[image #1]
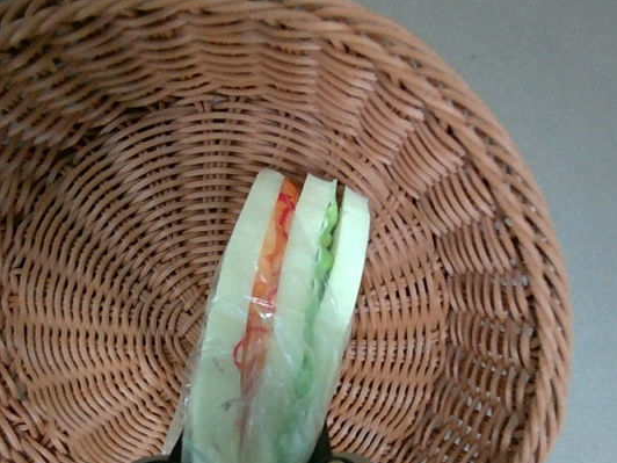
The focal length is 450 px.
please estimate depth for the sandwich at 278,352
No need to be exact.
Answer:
~140 millimeters
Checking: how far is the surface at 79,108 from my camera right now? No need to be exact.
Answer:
~192 millimeters
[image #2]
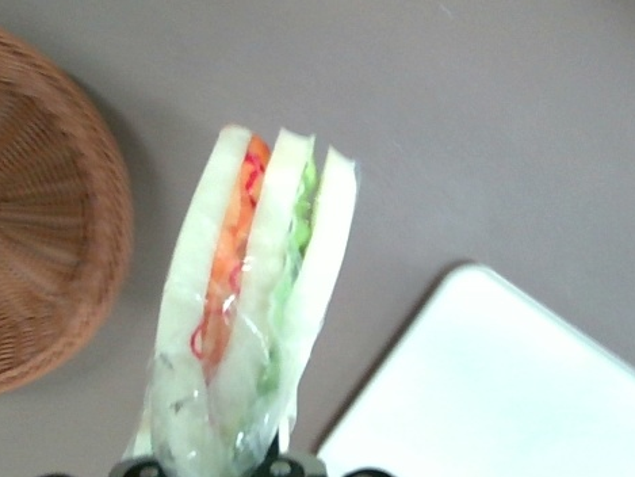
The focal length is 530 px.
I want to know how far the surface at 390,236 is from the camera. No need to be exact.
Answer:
~481 millimeters
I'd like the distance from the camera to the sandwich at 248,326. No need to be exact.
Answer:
~133 millimeters
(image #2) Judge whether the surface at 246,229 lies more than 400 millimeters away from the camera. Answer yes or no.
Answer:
no
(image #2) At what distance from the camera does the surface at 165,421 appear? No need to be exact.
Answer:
~122 millimeters
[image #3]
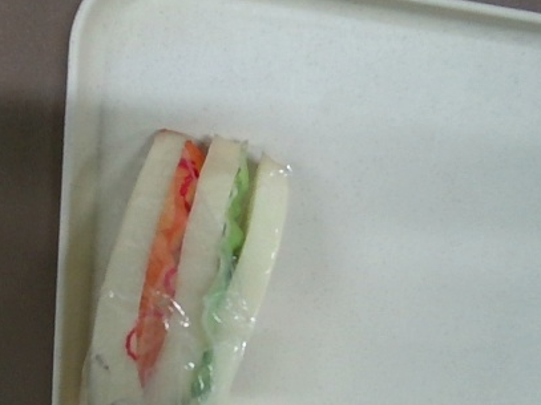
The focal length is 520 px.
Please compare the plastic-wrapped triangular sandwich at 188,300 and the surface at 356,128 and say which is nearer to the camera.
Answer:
the plastic-wrapped triangular sandwich at 188,300
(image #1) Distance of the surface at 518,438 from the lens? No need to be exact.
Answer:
~179 millimeters
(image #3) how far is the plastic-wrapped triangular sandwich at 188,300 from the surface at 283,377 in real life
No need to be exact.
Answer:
~100 millimeters
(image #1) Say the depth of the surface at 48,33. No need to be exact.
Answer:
~163 millimeters
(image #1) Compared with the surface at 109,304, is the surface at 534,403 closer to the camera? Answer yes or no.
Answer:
yes
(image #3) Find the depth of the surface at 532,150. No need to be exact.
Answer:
~220 millimeters
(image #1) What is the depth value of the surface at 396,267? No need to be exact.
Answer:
~207 millimeters
